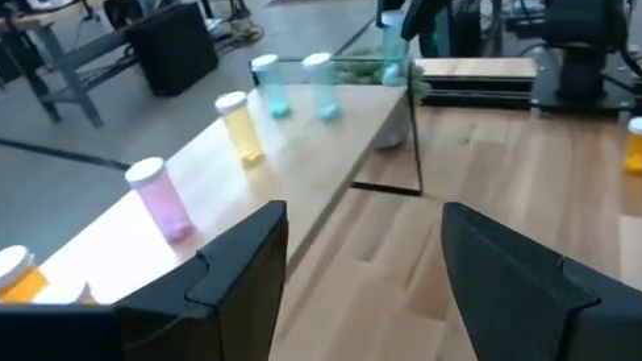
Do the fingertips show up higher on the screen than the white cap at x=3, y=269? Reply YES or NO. YES.
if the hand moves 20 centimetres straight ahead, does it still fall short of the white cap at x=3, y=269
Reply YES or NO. NO.
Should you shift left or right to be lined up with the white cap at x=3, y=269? Should be left.
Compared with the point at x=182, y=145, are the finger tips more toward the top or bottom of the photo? The finger tips are nearer the bottom of the photo than the point at x=182, y=145.
